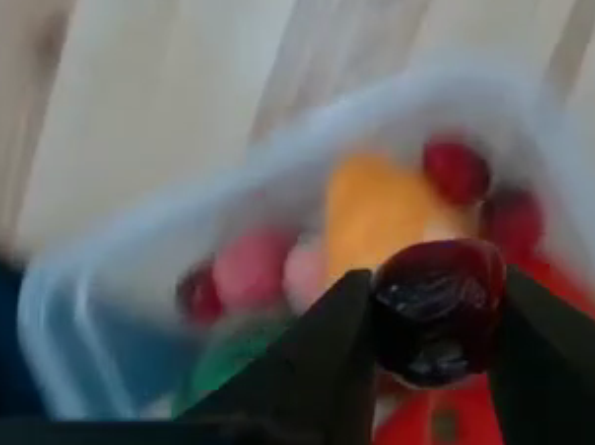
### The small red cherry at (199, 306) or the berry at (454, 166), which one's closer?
the berry

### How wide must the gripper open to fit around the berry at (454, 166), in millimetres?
approx. 25 millimetres

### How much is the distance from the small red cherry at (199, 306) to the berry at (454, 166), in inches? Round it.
approx. 4 inches

